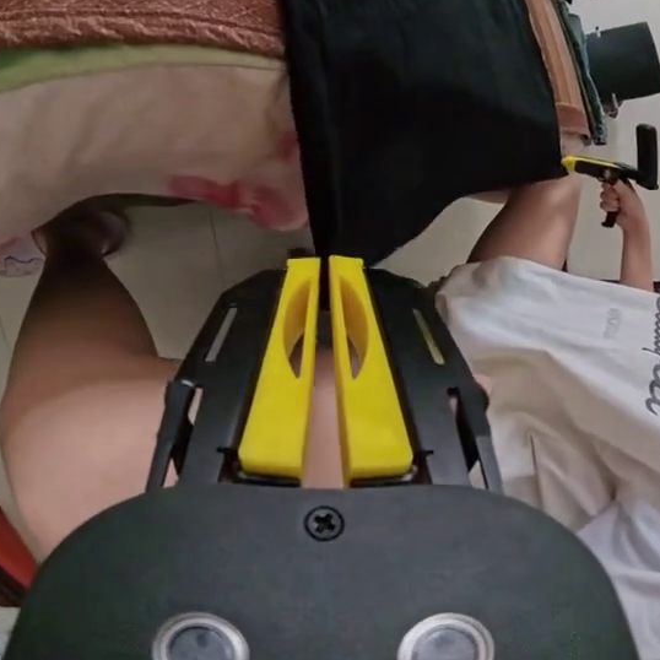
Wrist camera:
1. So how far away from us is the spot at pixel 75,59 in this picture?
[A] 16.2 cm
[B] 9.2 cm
[B] 9.2 cm
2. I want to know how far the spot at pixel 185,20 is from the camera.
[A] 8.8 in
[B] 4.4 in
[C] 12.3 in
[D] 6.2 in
[B] 4.4 in
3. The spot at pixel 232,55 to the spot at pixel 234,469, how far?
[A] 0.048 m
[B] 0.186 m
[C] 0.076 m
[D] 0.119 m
[B] 0.186 m
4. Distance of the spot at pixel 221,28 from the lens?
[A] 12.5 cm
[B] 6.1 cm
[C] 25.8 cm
[A] 12.5 cm
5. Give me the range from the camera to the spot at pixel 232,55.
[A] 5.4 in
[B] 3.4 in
[A] 5.4 in
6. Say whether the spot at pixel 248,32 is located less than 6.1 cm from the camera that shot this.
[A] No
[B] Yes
[A] No
